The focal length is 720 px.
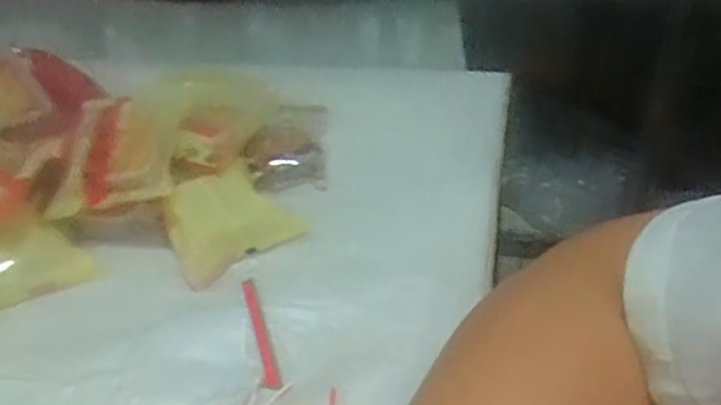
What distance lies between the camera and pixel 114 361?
521 mm

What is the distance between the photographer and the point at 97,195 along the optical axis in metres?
0.593

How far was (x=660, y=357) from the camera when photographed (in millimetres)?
249

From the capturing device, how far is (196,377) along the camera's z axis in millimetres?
510

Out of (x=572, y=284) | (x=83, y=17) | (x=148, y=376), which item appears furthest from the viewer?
(x=83, y=17)

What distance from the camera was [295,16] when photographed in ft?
4.149

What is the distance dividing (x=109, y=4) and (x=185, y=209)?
2.594 ft

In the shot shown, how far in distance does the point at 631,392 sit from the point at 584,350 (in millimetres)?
22

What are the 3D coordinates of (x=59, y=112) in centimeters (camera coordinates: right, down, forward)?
(-26.8, -8.0, 64.3)

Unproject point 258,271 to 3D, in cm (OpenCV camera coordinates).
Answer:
(-8.1, 5.5, 57.6)

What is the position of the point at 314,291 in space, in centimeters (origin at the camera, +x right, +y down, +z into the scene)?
(-3.6, 6.9, 56.4)

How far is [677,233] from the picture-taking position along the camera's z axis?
0.255m

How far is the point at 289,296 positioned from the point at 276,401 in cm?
10.2

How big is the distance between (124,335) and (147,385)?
0.056m

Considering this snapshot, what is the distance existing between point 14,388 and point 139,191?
0.596 ft

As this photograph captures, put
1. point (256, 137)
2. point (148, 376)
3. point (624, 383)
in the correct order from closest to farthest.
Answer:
point (624, 383)
point (148, 376)
point (256, 137)

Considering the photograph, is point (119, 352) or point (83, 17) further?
point (83, 17)

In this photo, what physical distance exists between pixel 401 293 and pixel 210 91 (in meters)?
0.295

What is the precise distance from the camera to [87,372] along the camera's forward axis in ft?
1.683

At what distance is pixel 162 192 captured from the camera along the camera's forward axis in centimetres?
60.0

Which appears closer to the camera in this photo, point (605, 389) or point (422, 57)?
point (605, 389)

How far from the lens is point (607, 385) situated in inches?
10.08

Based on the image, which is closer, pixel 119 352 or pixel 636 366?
pixel 636 366
